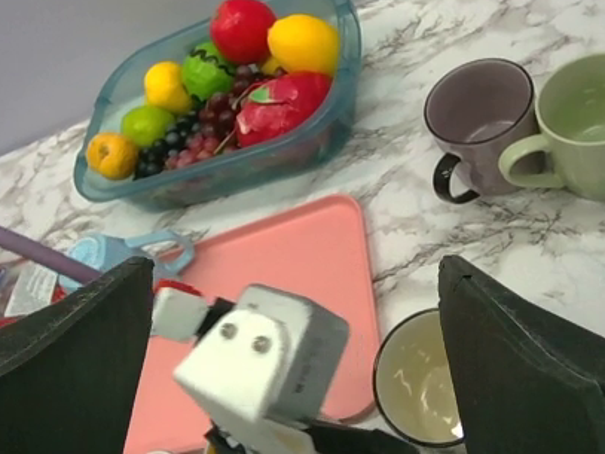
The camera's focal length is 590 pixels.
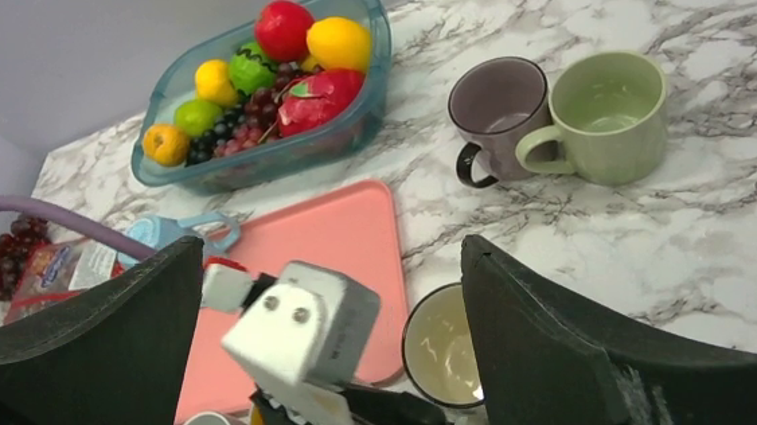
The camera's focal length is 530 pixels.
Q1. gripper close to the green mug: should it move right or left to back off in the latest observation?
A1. Left

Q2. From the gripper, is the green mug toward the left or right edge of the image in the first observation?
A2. Right

